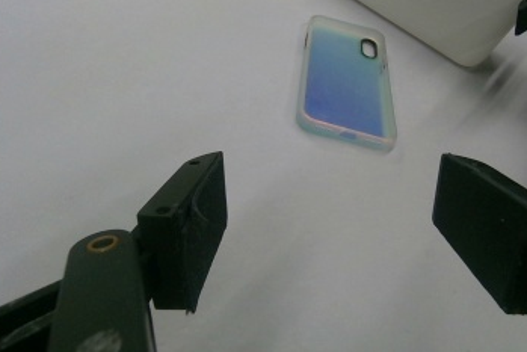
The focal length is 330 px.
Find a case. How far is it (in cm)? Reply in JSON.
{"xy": [346, 82], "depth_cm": 27.3}
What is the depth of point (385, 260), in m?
0.185
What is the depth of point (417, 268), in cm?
18.8
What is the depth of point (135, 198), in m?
0.171
